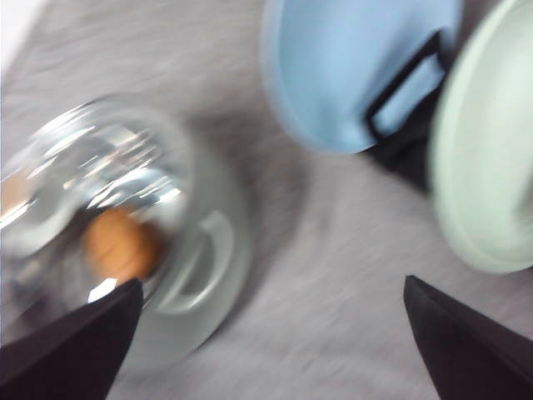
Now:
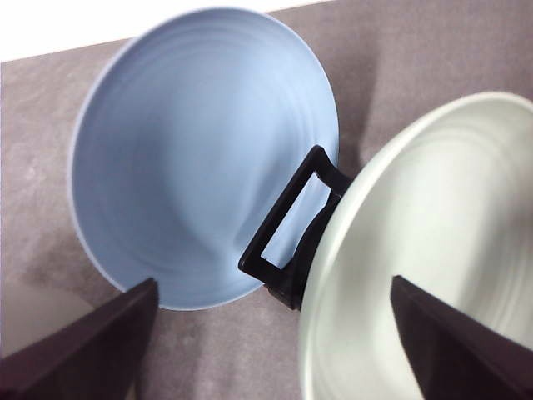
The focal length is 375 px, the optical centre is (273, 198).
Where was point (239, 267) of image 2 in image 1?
[360, 118]
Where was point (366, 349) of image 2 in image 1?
[472, 154]
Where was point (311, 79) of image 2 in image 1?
out of view
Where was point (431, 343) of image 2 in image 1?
on the gripper
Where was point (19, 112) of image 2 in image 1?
[154, 15]
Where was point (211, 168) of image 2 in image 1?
[349, 38]
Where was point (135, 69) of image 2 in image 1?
out of view
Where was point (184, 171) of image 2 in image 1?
[330, 34]
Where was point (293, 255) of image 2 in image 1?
[397, 127]
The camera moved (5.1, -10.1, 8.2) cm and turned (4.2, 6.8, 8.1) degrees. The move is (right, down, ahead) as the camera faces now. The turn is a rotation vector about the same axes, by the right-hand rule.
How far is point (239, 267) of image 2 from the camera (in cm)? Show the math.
In image 1: (360, 118)
Lens distortion: small
Without the rotation = (360, 118) rotated by (-4.2, -6.8, -8.1) degrees = (304, 140)
Parallax in y = 140 − 267 = -127 px
Pixels from centre = 140 − 198 = -58 px
Depth = (focal length × move down − pixels from centre × move ahead) / parallax = (375 × (-10.1) − (-58) × 8.2) / (-127) = (-3787.5 − (-475.6)) / (-127) = -3311.9 / (-127) = 26.1 cm
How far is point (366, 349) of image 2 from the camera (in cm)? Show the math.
In image 1: (472, 154)
Lens distortion: small
Without the rotation = (472, 154) rotated by (-4.2, -6.8, -8.1) degrees = (411, 160)
Parallax in y = 160 − 349 = -189 px
Pixels from centre = 160 − 198 = -38 px
Depth = (focal length × move down − pixels from centre × move ahead) / parallax = (375 × (-10.1) − (-38) × 8.2) / (-189) = (-3787.5 − (-311.6)) / (-189) = -3475.9 / (-189) = 18.4 cm
